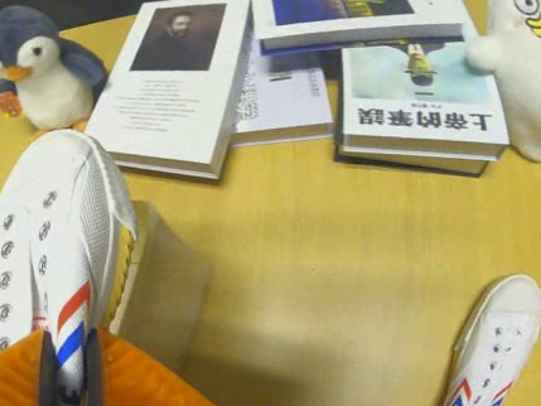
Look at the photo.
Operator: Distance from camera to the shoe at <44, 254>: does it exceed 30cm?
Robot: no
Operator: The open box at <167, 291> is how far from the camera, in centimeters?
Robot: approximately 31cm
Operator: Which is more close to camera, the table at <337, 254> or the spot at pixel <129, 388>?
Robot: the spot at pixel <129, 388>
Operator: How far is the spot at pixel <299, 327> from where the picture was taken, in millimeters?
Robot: approximately 388mm
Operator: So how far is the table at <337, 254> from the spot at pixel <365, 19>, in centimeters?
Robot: approximately 27cm
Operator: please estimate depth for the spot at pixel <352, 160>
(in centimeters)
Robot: approximately 46cm
